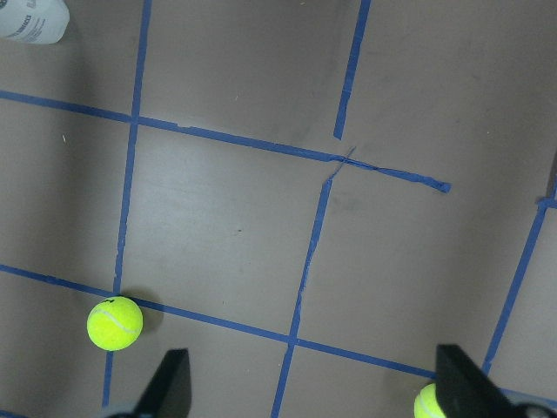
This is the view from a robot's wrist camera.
### Camera distance of the point at (315, 14)? Report lengths in cm.
43.6 cm

### Could you estimate how far the point at (340, 360) is from the camera? Report lengths in cm.
50.1 cm

### Kindly provide the distance between the point at (386, 144) and the point at (340, 360). Report lengths in cm.
26.8 cm

### Range to the point at (386, 144)? Report lengths in cm.
44.9 cm

### please estimate depth for the point at (23, 178)
Report lengths in cm.
51.8 cm

### depth from camera for the point at (486, 222)
Report lengths in cm.
44.9 cm

